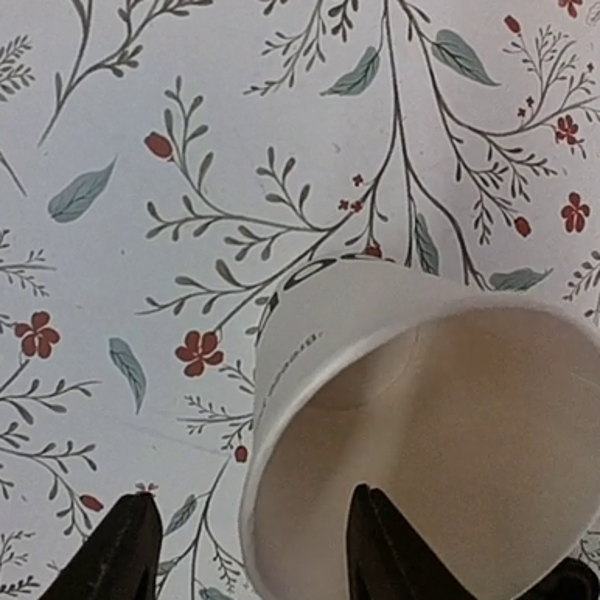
Input: fingertips to the wide white paper coffee cup near [470, 403], forward component along the gripper's pointing direction only? Use inches.
Output: 1.9 inches
Input: Gripper needs to go left or right to reach the wide white paper coffee cup near [470, 403]?
Output: Right
